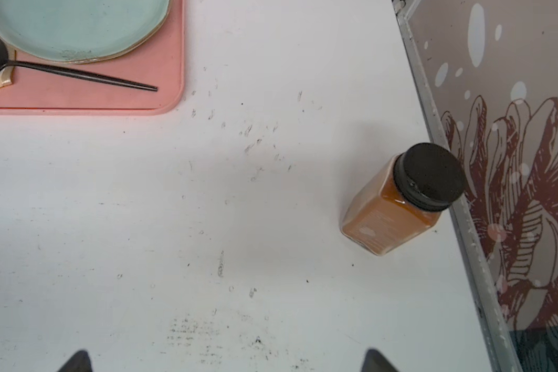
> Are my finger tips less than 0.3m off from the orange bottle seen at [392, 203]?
Yes
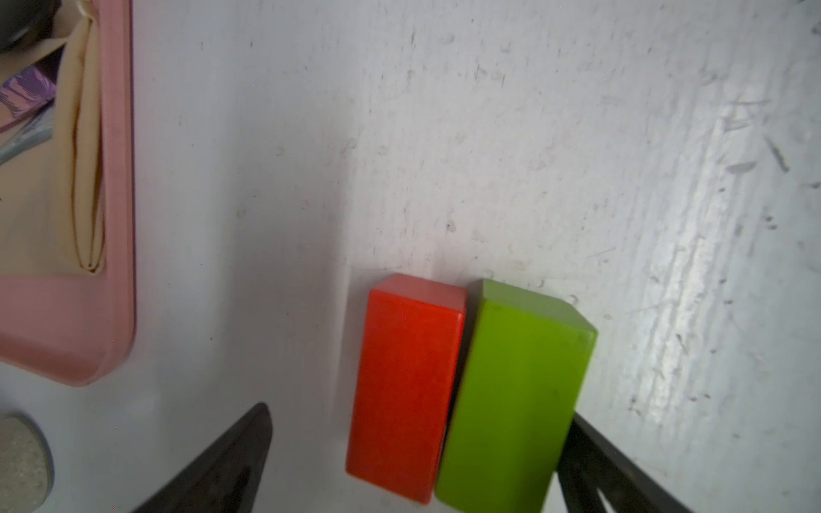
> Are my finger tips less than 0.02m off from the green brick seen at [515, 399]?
No
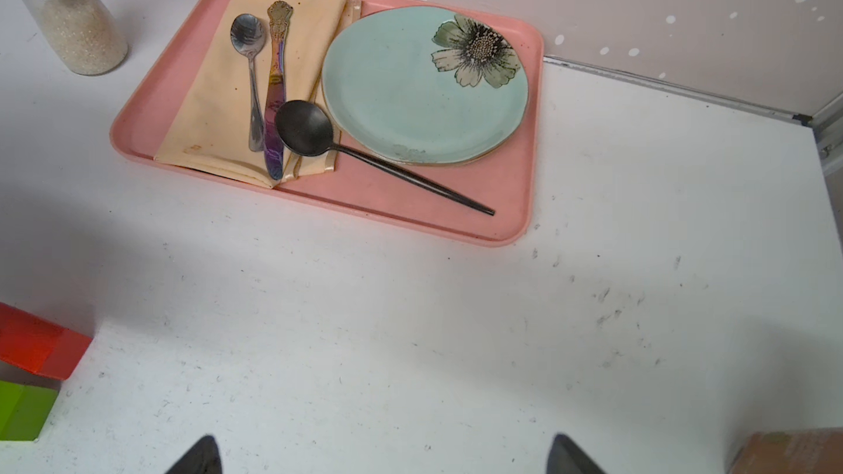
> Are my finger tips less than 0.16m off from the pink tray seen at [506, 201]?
No
